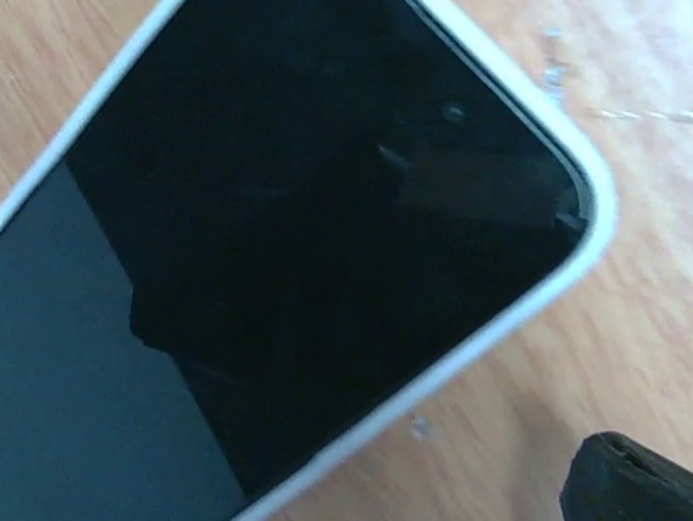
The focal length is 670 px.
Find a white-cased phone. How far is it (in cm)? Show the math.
Location: (239, 257)
Opposite edges: (58, 134), (365, 441)
Span in the image = sqrt((365 - 58)^2 + (441 - 134)^2) = 434 px
Actual span: about 8.2 cm
Distance = focal length * actual span / span in the image = 670 * 8.2 / 434 = 12.7 cm
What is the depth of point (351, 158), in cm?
11.1
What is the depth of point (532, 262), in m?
0.106
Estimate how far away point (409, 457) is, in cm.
12.4
